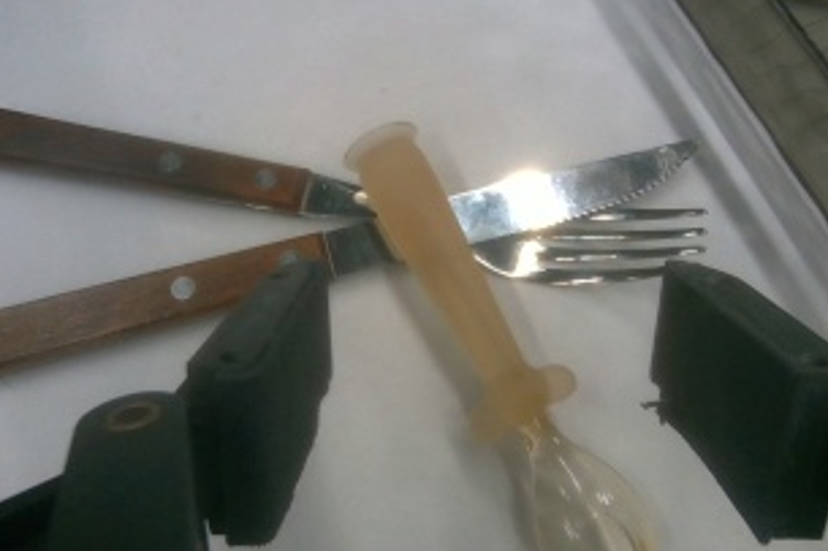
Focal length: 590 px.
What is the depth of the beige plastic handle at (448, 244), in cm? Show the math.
Actual size ≈ 8.2 cm
Edges: (392, 125), (531, 419)
Size in pixels = √((531 - 392)² + (419 - 125)²) = 325 px
Distance from the camera = focal length · actual size / size in pixels = 590 · 8.2 / 325 = 14.9 cm
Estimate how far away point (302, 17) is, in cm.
18.7
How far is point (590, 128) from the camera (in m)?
0.178
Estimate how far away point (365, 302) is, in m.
0.159
